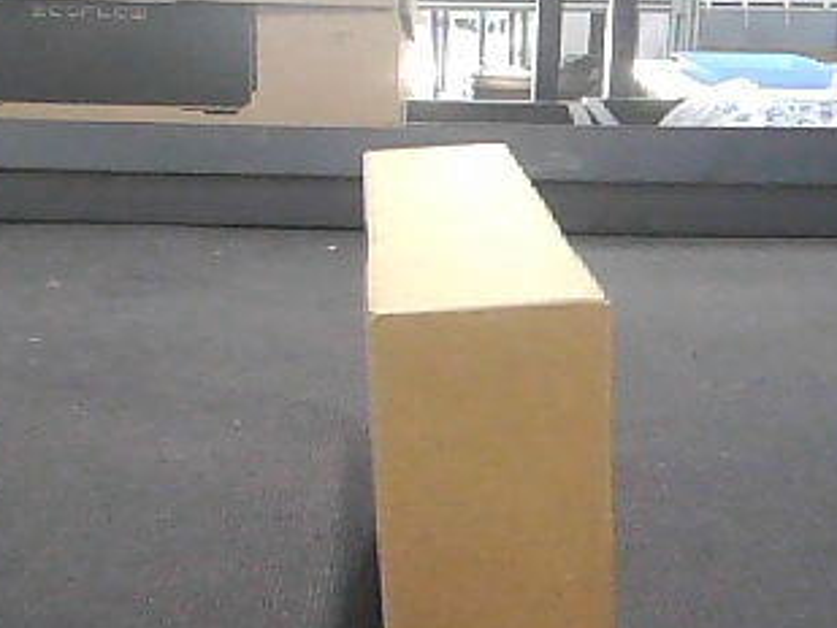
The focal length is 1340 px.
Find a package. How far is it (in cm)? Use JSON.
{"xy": [488, 407], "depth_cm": 30.1}
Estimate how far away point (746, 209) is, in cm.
102.1
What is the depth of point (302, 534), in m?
0.530
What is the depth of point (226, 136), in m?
1.009
